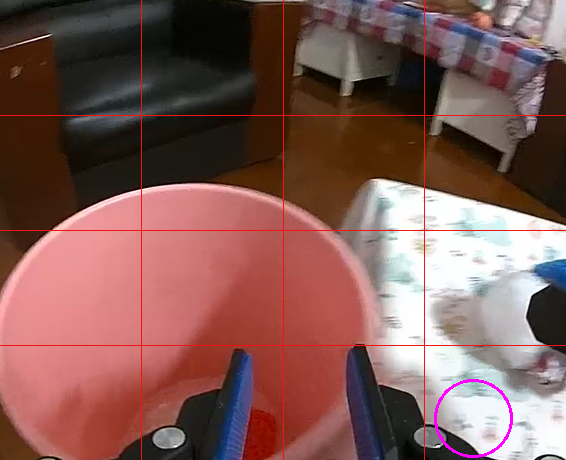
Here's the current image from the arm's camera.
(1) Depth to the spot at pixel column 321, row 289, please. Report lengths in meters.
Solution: That's 0.28 m.
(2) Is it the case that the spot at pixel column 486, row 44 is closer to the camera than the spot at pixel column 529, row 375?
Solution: no
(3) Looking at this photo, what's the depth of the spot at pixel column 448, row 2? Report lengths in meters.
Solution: Maybe 1.63 m.
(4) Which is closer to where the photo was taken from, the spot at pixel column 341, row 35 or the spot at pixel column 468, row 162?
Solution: That's the spot at pixel column 468, row 162.
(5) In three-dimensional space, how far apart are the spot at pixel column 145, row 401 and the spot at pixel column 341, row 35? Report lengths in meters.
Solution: Just about 1.94 m.
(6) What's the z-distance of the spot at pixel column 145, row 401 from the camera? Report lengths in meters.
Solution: 0.37 m from the camera.
